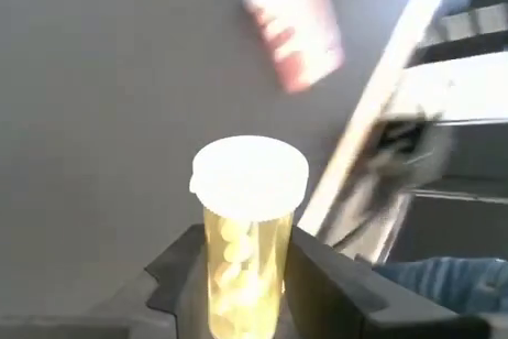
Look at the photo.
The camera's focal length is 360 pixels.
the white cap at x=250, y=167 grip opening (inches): 1.1
